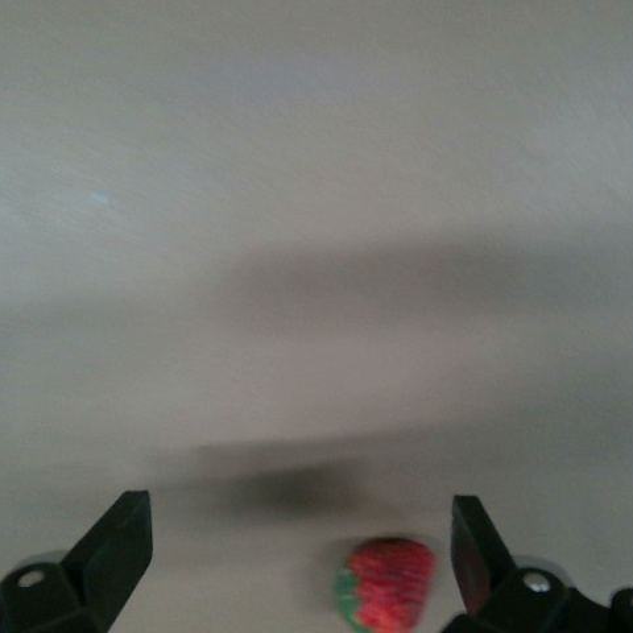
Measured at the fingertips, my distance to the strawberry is 1.9 in.
